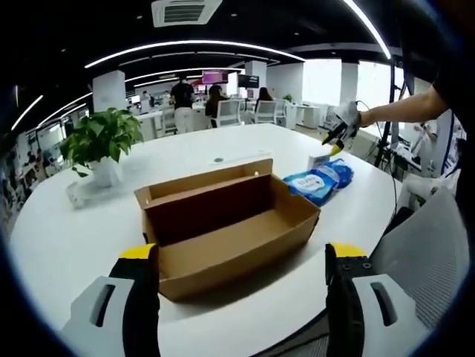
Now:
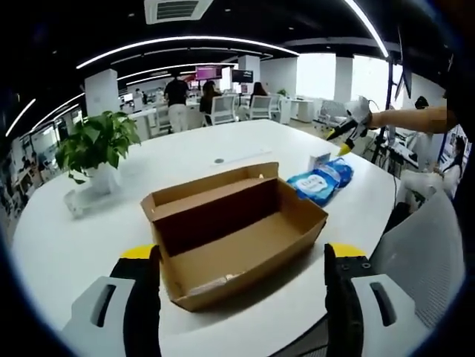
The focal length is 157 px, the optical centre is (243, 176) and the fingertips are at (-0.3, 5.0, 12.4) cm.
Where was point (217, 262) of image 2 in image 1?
[205, 254]
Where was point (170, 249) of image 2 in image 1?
[161, 239]
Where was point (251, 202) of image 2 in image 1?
[243, 197]
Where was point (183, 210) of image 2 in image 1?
[175, 200]
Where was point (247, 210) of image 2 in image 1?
[240, 204]
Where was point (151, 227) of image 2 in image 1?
[143, 215]
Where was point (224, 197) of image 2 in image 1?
[215, 190]
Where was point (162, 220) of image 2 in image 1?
[154, 208]
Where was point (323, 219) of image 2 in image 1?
[314, 214]
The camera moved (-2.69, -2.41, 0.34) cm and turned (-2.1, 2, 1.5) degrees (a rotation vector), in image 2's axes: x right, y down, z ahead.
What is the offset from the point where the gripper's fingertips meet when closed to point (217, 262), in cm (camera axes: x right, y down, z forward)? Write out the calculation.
In image 1: (205, 254)
Lens distortion: large, but it mostly cancels out here
Corrected for the turn = (205, 254) rotated by (2.1, -2, -1.5) degrees = (202, 249)
Parallax in x = 202 - 217 = -15 px
Pixels from centre = 202 - 243 = -41 px
Depth = (focal length * move right - pixels from centre * move ahead) / parallax = (157 * (-2.69) - (-41) * 0.34) / (-15) = (-422.33 - (-13.94)) / (-15) = -408.39 / (-15) = 27.2 cm
Right of the camera ~ -5.1 cm
Down from the camera ~ 16.8 cm
Offset = (right, down, depth) - fingertips = (-5.1, 16.8, 27.2) - (-0.3, 5.0, 12.4) = (-4.8, 11.8, 14.8) cm
Between the fingers? no
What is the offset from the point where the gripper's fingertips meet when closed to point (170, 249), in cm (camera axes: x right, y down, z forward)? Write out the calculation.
In image 1: (161, 239)
Lens distortion: too large to triangulate
Depth by eye ~ 27.5 cm
Right of the camera ~ -15.1 cm
Down from the camera ~ 15.0 cm
Offset = (right, down, depth) - fingertips = (-15.1, 15.0, 27.5) - (-0.3, 5.0, 12.4) = (-14.8, 10.0, 15.1) cm
Between the fingers? no
